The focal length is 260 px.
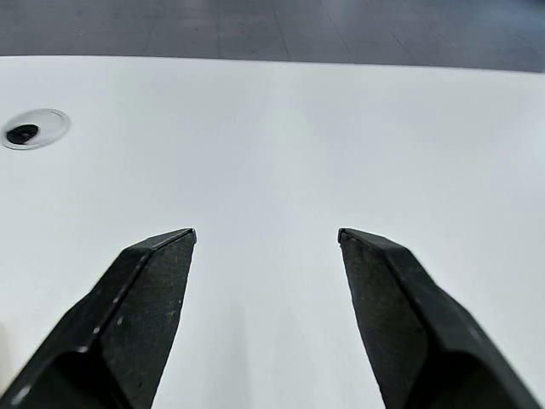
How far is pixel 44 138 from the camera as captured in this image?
0.235m

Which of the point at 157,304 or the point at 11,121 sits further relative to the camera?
the point at 11,121

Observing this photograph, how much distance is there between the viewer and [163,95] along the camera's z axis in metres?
0.282

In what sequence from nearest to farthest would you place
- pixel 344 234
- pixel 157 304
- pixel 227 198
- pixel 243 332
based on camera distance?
pixel 157 304 → pixel 344 234 → pixel 243 332 → pixel 227 198

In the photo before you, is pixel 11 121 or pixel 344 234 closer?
pixel 344 234

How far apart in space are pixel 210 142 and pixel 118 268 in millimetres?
207

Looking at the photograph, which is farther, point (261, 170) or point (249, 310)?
point (261, 170)

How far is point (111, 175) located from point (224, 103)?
14.1 cm

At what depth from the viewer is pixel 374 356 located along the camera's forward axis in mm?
73

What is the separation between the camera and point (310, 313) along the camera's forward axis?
0.174 m

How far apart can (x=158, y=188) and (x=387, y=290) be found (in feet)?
0.655

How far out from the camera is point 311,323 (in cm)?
17.1

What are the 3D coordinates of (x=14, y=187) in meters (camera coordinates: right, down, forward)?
(-0.203, -0.026, 0.204)

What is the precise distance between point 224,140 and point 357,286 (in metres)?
0.211

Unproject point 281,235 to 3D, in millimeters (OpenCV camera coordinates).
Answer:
(10, 12, 204)

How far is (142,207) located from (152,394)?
0.536 ft

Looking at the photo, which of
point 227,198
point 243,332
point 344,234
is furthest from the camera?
point 227,198

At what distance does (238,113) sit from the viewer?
27.9cm

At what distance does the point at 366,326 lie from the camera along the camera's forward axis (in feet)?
0.256

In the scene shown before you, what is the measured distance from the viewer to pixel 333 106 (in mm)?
301

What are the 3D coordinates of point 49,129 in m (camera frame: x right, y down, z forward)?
(-0.205, -0.086, 0.242)

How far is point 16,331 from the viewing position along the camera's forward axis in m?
0.151

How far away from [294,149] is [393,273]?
21.2cm
